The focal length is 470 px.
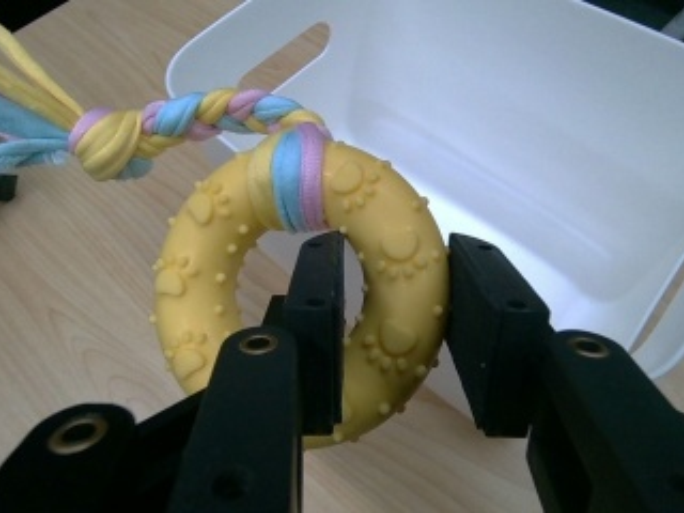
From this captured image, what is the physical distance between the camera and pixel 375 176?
9.4 cm

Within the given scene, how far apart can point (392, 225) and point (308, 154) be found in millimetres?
22

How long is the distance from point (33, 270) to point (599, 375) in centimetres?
40.1

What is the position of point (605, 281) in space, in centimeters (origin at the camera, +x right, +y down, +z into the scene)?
(17.8, 1.7, 30.6)

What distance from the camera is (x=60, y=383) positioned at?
12.36 inches

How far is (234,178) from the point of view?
98 mm

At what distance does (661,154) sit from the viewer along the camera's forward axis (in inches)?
9.76

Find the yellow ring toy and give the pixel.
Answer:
(396, 291)

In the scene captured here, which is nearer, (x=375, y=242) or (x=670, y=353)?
(x=375, y=242)

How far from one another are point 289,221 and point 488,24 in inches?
9.60

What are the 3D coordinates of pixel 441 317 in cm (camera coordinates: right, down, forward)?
(2.0, 1.2, 9.3)

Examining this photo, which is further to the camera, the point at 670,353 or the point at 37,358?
the point at 37,358

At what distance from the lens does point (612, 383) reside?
0.060 m

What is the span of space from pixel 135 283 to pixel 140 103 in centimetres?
18.7

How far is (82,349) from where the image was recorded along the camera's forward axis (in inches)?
12.78

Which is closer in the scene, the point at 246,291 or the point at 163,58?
the point at 246,291

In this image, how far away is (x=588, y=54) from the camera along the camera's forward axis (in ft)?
0.807

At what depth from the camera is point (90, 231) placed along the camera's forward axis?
0.372 meters
